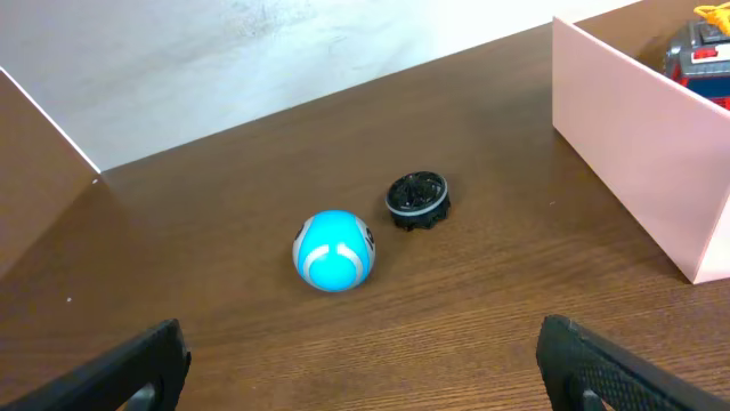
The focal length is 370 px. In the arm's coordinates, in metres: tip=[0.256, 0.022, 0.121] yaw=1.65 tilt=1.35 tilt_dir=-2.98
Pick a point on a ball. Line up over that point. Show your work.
Ball: at (333, 250)
Spot straight below the gripper: below the picture
Offset right in the picture ≈ -0.051 m
Offset up in the picture ≈ 0.121 m
Picture right, in the arm's axes = (cos(yaw), sin(yaw)) = (cos(1.65), sin(1.65)) = (-0.079, 0.997)
Picture up, in the arm's axes = (-sin(yaw), cos(yaw)) = (-0.997, -0.079)
Move = offset right × picture right + offset up × picture up = -0.051 × (-0.079, 0.997) + 0.121 × (-0.997, -0.079) = (-0.117, -0.060) m
Target = tip + move = (0.256, 0.022) + (-0.117, -0.060) = (0.139, -0.038) m
Length of the move = √((-0.117)² + (-0.060)²) = 0.131 m
Lined up before the move (within 0.02 m)? 0.131 ≥ 0.02, so no
